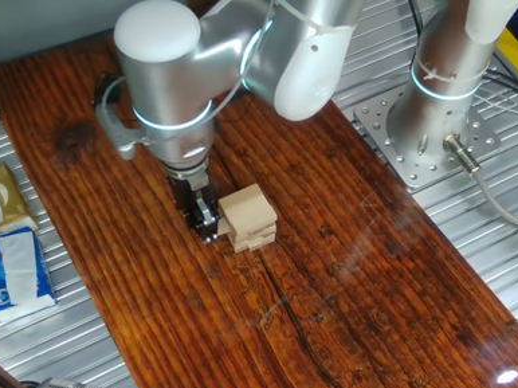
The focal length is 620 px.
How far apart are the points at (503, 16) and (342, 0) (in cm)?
38.7
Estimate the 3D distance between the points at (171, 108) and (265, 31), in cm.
14.3
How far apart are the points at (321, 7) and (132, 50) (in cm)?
20.9
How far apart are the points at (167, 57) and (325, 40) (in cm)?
17.4
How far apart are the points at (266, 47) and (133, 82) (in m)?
0.16
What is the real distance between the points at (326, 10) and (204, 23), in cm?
13.8
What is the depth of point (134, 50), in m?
0.67
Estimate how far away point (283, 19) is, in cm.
68.7
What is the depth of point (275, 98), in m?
0.72
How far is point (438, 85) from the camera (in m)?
1.06
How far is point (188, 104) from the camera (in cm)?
74.8
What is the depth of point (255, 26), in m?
0.71
